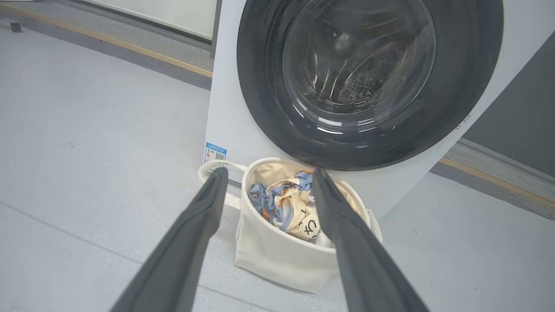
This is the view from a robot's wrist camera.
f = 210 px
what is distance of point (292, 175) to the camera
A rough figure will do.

60cm

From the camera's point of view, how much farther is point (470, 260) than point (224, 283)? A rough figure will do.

24cm

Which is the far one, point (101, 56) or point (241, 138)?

point (101, 56)

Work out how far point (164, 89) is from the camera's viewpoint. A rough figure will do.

115cm

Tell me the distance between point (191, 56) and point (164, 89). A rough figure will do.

26cm

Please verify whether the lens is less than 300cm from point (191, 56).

yep

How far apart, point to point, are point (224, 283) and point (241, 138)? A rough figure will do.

37cm

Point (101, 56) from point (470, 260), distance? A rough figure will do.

212cm

